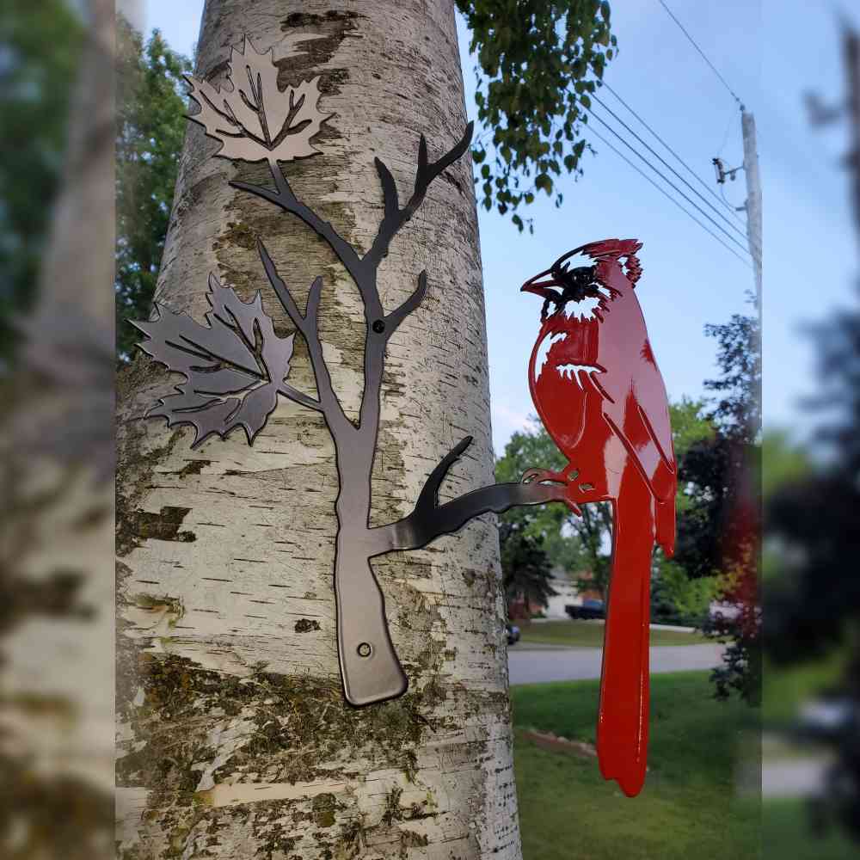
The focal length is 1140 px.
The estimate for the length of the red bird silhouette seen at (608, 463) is 27.5 centimetres.
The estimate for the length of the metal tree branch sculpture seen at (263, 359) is 31.7 centimetres.
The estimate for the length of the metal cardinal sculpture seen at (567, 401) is 40.6 centimetres.
